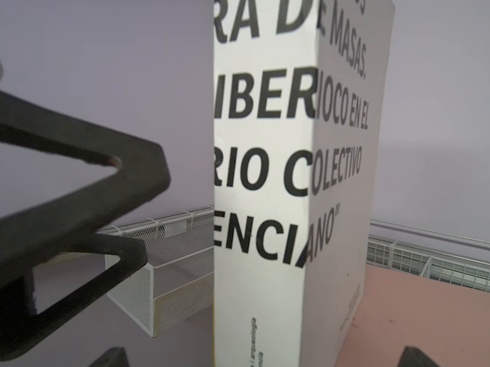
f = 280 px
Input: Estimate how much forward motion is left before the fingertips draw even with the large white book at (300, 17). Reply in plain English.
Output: Depth-wise, along the approach, the large white book at (300, 17) lies in front of the fingers by 4.6 centimetres.
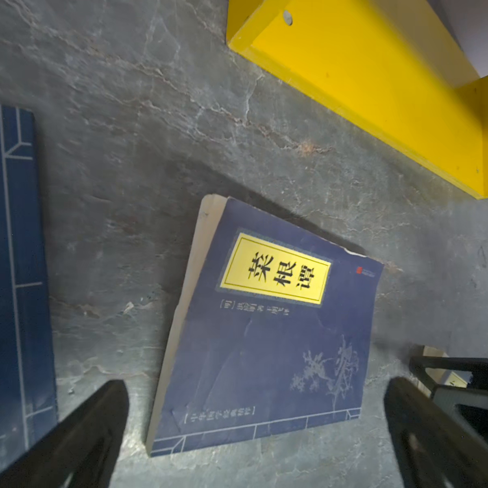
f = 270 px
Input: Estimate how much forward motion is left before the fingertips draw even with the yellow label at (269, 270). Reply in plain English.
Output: Depth-wise, along the approach, the yellow label at (269, 270) lies in front of the fingers by 8.3 centimetres.
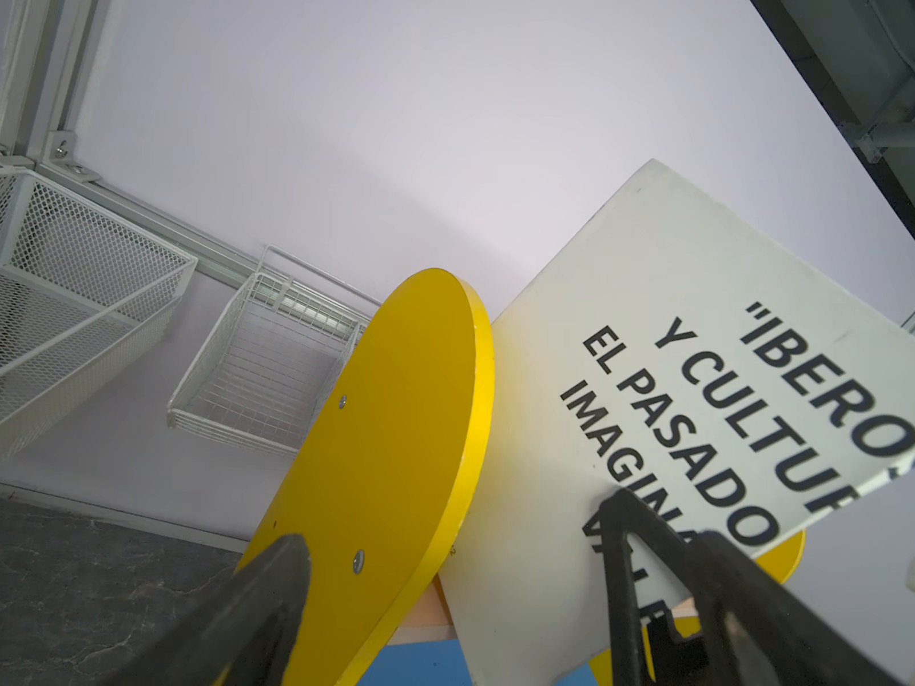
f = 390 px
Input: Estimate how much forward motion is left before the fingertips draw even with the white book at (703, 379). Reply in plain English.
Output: Depth-wise, along the approach, the white book at (703, 379) lies in front of the fingers by 5.0 centimetres.
